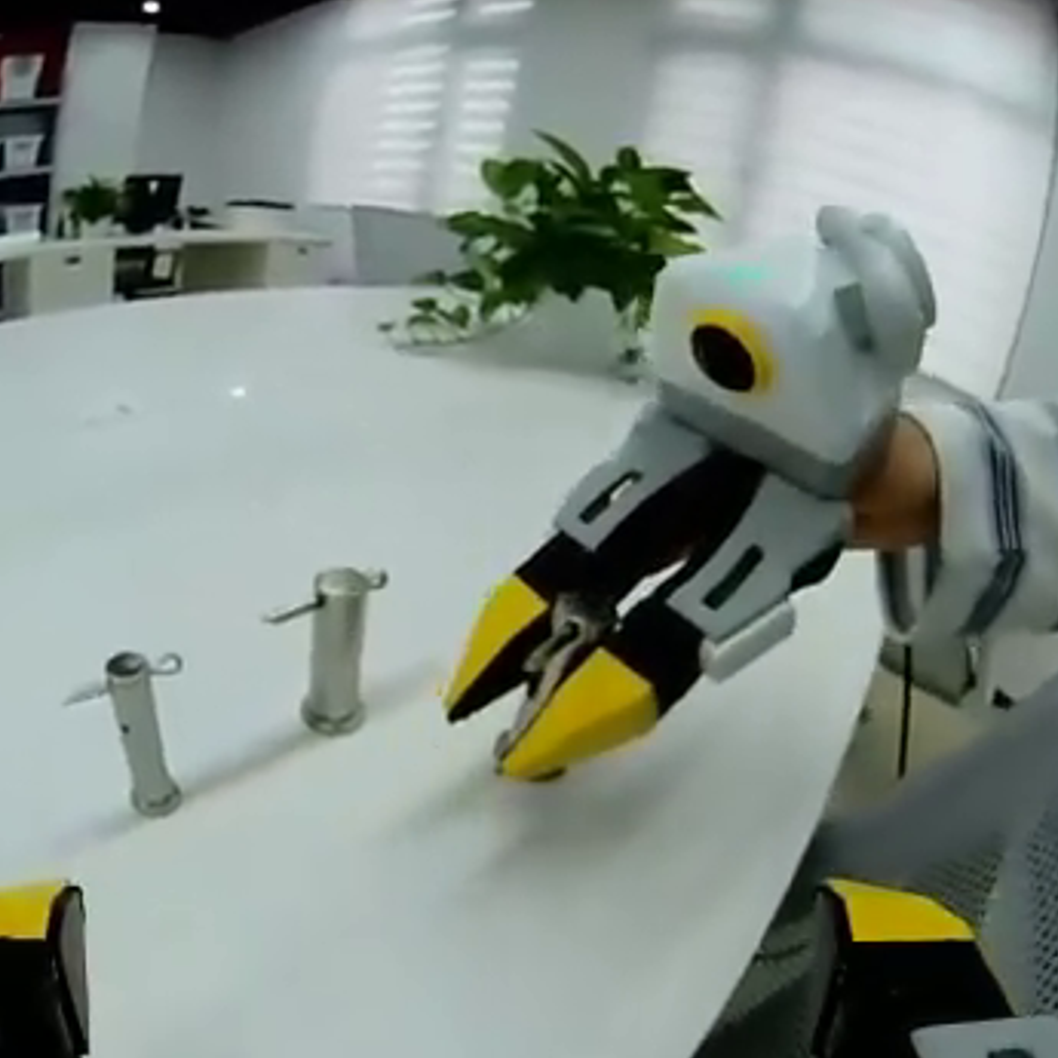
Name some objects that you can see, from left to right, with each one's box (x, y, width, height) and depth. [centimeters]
white storage bin: [3, 135, 40, 37]; 303.1 cm
green potted plant: [61, 178, 62, 58]; 236.3 cm
black computer monitor: [120, 175, 61, 58]; 273.8 cm
green potted plant: [383, 132, 335, 230]; 78.5 cm

